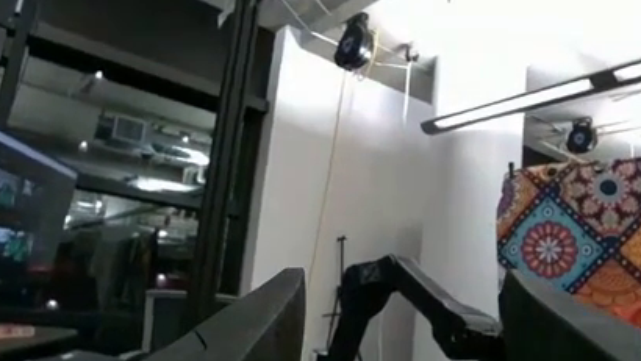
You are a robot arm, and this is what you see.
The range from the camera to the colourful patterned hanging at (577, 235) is 189 centimeters.
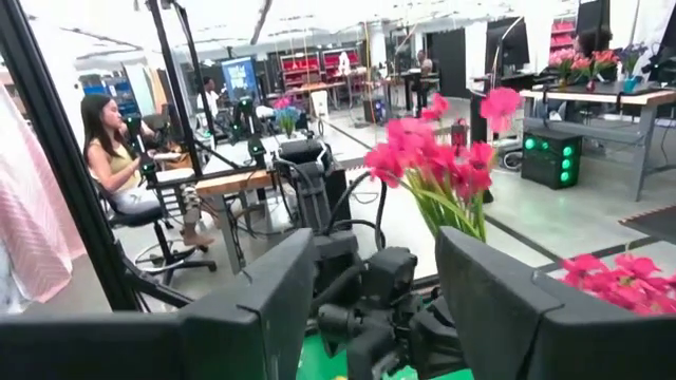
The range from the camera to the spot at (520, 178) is 362 centimeters.
